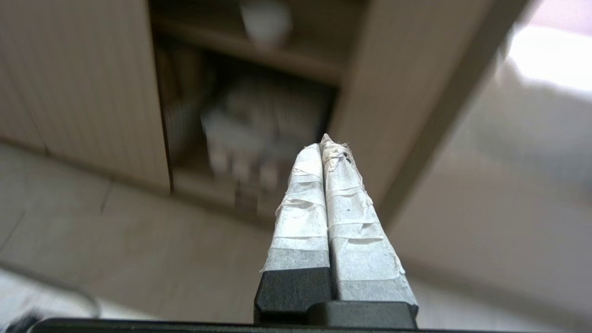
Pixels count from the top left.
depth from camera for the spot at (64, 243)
779 mm
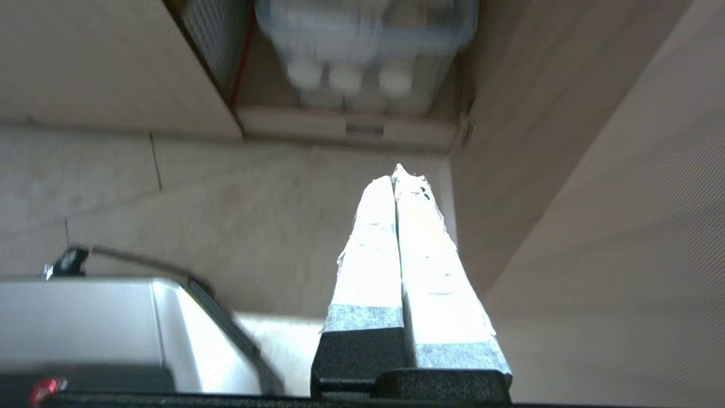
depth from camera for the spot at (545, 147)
367 mm
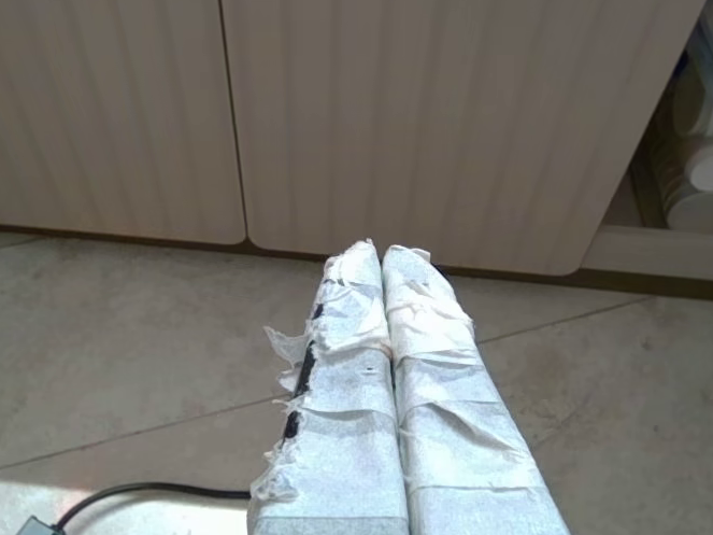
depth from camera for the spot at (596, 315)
953 mm
